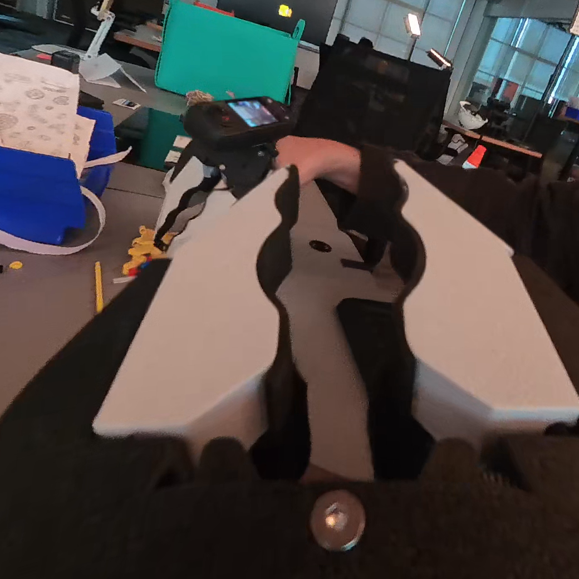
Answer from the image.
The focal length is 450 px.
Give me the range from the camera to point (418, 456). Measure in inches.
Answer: Looks like 14.0 in.
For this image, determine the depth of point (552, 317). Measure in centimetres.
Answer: Looks like 7.7 cm.
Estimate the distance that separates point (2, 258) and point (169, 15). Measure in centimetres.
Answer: I get 108.6 cm.
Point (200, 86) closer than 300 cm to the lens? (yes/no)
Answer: Yes.
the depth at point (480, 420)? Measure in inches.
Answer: Approximately 2.6 in.
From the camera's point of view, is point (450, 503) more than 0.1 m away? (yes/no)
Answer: No.
